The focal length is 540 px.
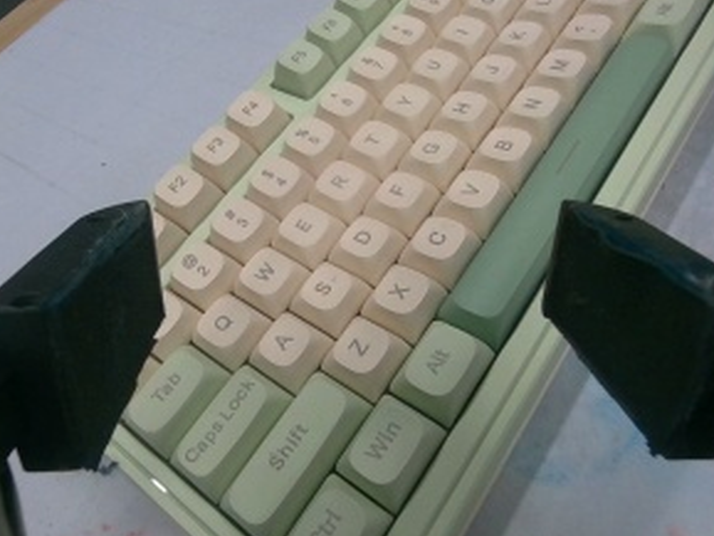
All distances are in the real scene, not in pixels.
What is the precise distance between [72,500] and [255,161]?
0.409ft

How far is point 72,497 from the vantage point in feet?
0.540

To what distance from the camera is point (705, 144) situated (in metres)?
0.182

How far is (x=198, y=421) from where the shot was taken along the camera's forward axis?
0.448 feet

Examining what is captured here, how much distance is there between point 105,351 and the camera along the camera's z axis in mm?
81

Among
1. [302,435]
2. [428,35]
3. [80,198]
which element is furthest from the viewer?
[80,198]

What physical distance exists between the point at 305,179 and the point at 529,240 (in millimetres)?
71

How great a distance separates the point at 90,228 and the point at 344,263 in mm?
78

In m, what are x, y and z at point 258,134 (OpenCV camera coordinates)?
(-0.034, -0.046, 0.183)

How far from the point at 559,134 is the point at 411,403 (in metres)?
0.093

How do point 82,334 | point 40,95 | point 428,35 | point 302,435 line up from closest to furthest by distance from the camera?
point 82,334 → point 302,435 → point 428,35 → point 40,95

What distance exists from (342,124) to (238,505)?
0.393 ft

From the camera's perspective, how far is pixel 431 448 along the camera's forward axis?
12.7 centimetres

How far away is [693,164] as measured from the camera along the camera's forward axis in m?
0.179

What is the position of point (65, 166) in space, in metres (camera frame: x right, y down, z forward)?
(-0.146, -0.051, 0.259)

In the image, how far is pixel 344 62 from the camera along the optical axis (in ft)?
0.661

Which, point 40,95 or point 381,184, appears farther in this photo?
point 40,95

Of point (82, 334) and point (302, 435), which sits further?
point (302, 435)

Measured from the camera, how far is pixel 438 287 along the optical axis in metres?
0.145

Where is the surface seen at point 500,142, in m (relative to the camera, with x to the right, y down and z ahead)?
(0.043, -0.038, 0.164)

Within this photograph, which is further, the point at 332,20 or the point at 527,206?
the point at 332,20

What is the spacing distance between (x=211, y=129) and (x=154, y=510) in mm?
124

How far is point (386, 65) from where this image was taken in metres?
0.189
